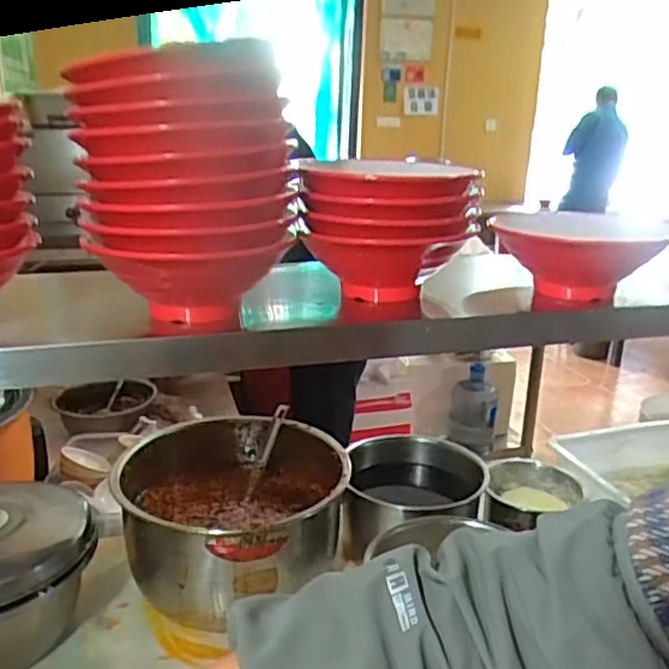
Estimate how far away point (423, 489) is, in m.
0.896
